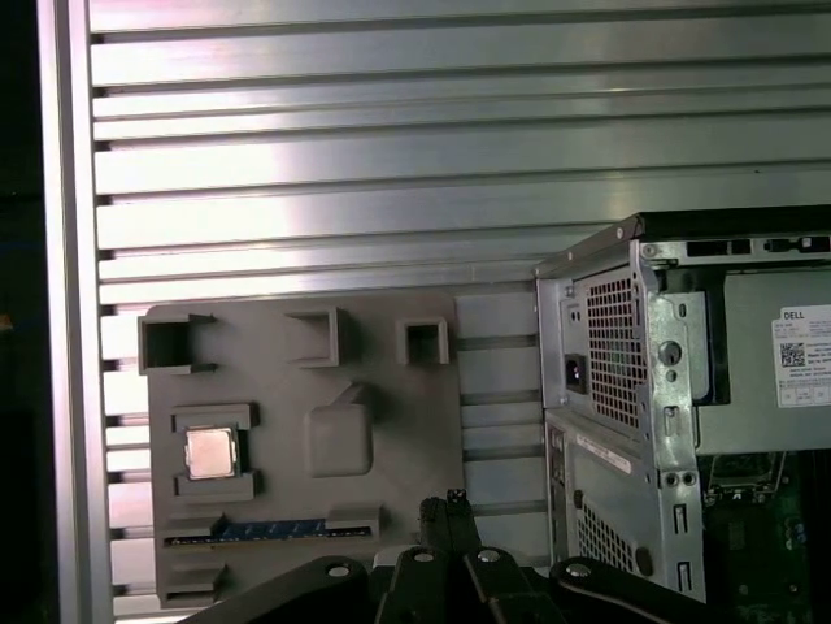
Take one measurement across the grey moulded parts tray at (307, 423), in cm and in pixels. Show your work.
True size ≈ 21.6 cm
Edge pixels: (151, 457), (460, 437)
Apparent size = √((460 − 151)² + (457 − 437)²) = 310 px
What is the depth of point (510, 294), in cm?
37.2
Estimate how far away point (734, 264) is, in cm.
20.8
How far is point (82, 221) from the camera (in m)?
0.367
